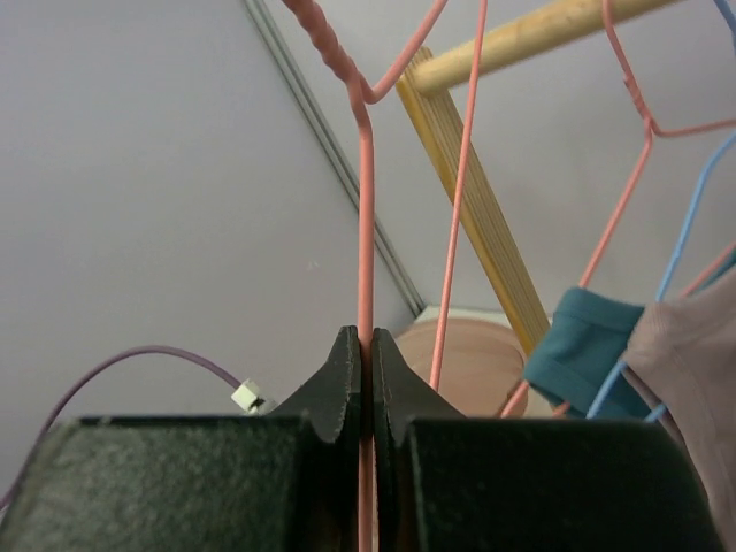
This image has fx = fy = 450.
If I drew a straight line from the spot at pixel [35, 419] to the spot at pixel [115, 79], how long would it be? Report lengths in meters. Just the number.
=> 0.553
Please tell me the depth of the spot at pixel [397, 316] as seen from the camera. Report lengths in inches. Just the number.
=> 45.7
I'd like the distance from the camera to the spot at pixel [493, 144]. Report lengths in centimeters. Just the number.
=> 73.8
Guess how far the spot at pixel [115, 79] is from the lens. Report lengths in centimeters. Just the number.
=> 73.0
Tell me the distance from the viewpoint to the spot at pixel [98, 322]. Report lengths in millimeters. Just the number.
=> 733
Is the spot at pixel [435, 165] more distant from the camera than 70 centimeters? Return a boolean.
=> false
